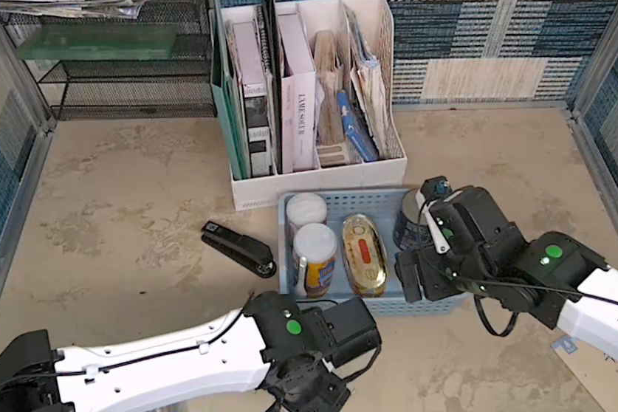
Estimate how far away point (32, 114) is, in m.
1.224
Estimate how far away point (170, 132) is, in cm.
120.1
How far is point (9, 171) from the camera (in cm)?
113.8
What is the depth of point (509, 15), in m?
1.104
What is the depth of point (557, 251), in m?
0.542
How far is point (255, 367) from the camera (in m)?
0.500
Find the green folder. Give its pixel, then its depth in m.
(229, 100), 0.867 m
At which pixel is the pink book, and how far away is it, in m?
(297, 55), 0.964 m
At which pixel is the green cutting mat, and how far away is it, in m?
(52, 42), 0.994 m
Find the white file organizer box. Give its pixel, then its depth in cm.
(317, 88), 95.8 cm
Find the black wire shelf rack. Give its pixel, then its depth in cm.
(162, 58), 96.2 cm
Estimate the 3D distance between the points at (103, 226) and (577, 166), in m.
0.946
